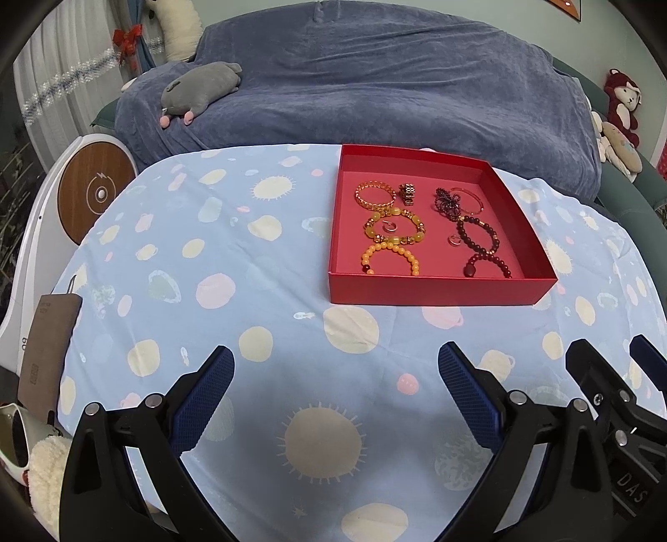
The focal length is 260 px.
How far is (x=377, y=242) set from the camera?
288mm

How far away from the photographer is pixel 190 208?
0.35 meters

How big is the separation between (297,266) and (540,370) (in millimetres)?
284

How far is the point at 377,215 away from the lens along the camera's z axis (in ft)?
1.01

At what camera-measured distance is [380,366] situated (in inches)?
8.08

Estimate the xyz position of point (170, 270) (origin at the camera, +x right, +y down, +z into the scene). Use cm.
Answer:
(-20.4, 0.0, 27.4)

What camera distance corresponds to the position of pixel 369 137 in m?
0.77

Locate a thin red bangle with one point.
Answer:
[473, 198]

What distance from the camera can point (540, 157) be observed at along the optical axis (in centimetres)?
68.5

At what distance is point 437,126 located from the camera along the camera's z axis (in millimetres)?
722

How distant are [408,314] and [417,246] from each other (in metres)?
0.09

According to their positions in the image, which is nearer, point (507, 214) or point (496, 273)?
point (496, 273)

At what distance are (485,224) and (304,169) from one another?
290 millimetres

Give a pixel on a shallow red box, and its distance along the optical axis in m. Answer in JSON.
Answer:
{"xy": [433, 289], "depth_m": 0.212}

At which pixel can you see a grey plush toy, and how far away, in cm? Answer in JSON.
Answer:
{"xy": [200, 89], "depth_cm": 76.7}

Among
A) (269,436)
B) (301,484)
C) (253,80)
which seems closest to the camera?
(301,484)

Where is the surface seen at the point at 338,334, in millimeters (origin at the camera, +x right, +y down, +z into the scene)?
(4, 57, 224)

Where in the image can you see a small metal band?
[407,192]

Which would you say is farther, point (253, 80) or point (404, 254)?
point (253, 80)

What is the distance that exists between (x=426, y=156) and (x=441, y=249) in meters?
0.16

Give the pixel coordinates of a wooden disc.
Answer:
(91, 192)

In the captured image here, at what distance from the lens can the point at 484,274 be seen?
25.9cm

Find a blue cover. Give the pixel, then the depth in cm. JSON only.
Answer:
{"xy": [375, 84], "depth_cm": 88.4}
